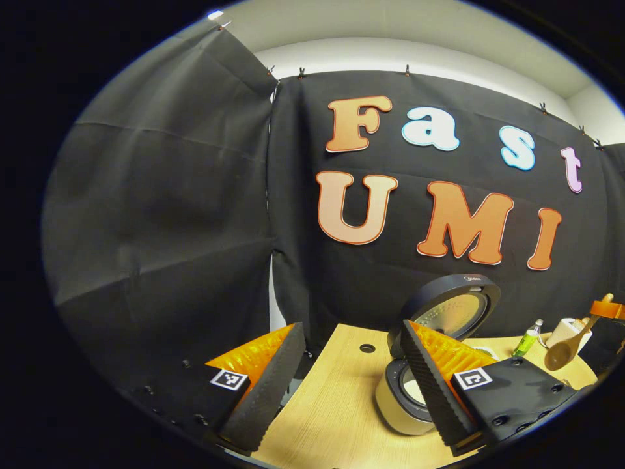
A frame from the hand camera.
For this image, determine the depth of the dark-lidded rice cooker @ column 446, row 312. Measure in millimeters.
Estimated at 315 millimeters.
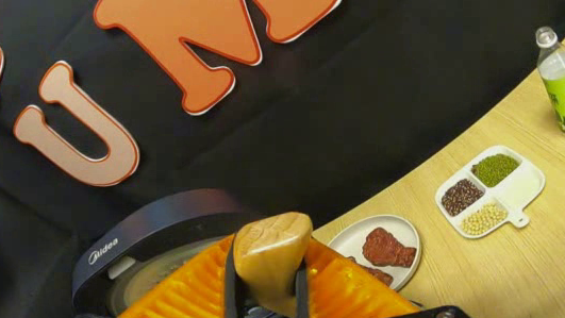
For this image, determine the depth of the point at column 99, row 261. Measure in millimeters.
Estimated at 211 millimeters.
